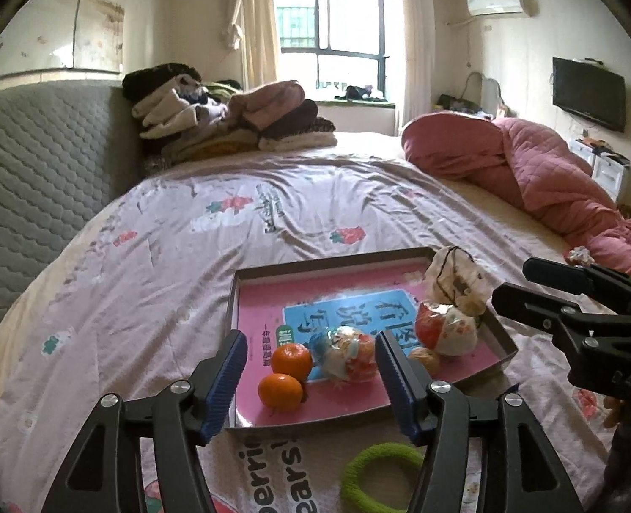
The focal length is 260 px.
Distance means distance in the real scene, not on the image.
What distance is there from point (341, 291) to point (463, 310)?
0.161 m

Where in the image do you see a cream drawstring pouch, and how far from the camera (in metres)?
(455,276), 0.284 metres

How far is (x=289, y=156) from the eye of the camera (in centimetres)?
93.3

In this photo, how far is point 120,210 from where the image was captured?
1.936 ft

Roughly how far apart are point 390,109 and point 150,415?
126.81 inches

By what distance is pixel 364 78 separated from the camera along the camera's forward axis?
289.4cm

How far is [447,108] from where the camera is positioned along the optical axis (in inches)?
96.57

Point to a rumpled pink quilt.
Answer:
(542, 180)

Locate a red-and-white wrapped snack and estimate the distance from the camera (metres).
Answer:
(445,331), 0.225 metres

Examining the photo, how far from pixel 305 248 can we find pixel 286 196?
0.221 meters

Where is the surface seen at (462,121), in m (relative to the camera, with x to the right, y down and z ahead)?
(0.513, -0.476, 0.719)

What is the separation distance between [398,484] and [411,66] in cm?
324.2

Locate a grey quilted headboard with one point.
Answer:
[43, 168]

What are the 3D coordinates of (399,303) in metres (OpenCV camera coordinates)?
(0.109, 0.060, 0.324)

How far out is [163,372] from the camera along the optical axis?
23.1cm

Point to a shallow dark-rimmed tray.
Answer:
(231,316)

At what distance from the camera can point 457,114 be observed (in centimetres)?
73.1

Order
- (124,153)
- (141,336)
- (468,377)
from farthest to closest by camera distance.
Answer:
(124,153) → (141,336) → (468,377)

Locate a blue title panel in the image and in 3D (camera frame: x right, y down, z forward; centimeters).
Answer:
[360, 312], at (5.6, 6.8, 31.4)

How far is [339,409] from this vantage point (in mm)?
207

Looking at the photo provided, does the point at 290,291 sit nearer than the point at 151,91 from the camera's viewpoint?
Yes

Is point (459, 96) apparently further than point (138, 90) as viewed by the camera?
Yes

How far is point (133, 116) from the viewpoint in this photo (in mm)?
926
